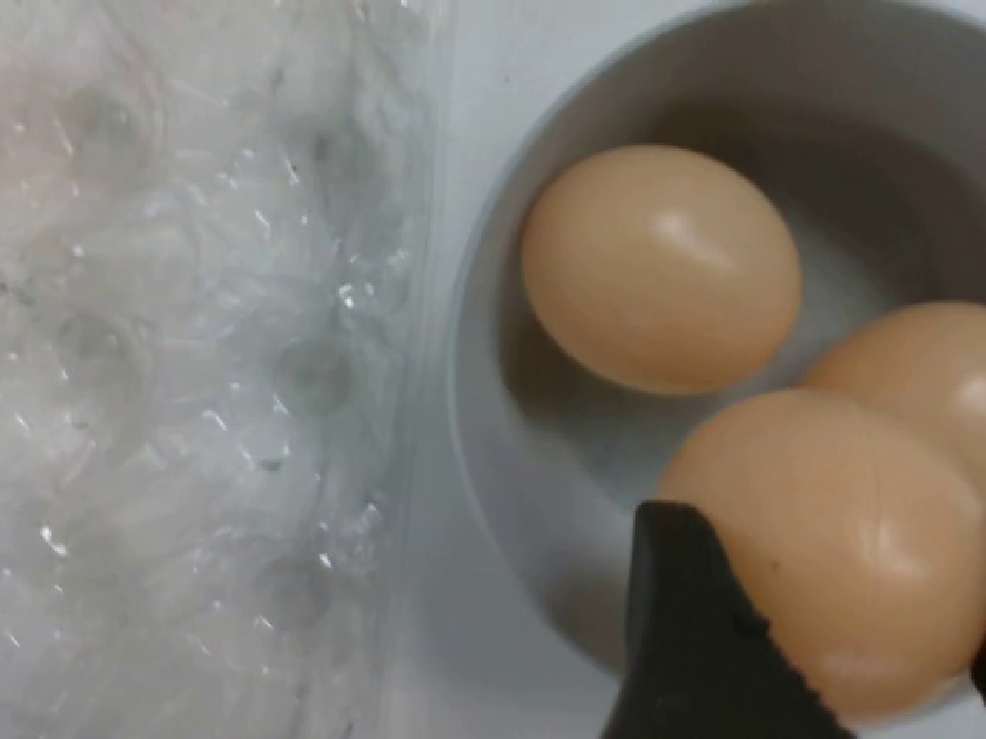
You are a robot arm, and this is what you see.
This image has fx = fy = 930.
From the image, the width of the tan-orange egg seen at (663, 273) is estimated at 5 centimeters.
The Euclidean distance from the tan-orange egg seen at (663, 273) to the bowl seen at (848, 107) measures 5 centimeters.
From the lens, the bowl is about 18 centimeters away.
The estimated depth of the tan-orange egg seen at (663, 273) from the camera is 16 centimeters.
